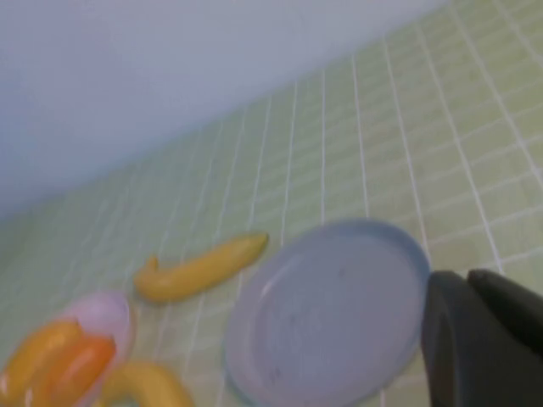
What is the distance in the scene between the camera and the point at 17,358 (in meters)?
0.568

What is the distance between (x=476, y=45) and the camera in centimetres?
66.4

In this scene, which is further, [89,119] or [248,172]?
[89,119]

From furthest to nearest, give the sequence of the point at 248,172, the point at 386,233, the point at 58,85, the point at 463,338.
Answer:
the point at 58,85 → the point at 248,172 → the point at 386,233 → the point at 463,338

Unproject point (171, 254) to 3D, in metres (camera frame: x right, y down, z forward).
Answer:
(-0.136, 0.056, 0.712)

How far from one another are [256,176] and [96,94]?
38.7 cm

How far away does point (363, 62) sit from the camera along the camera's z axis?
817mm

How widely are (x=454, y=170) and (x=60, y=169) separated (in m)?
0.817

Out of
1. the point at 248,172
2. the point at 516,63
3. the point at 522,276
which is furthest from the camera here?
the point at 248,172

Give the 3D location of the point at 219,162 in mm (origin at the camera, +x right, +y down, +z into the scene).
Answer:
(-83, -86, 848)

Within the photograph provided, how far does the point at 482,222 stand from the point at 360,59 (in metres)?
0.460

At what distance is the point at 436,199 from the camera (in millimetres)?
502

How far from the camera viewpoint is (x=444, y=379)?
10.3 cm

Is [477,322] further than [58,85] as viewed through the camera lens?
No

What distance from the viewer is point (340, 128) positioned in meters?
0.707

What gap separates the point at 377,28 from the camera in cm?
82.9

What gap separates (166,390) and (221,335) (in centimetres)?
8.8

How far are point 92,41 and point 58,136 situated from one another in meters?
0.224

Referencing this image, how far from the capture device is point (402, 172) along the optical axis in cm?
56.1

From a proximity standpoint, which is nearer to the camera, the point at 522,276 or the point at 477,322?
the point at 477,322

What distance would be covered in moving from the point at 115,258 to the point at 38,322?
14.5 cm

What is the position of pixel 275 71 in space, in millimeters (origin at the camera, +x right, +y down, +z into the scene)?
(9, -246, 886)

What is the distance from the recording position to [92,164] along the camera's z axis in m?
1.047
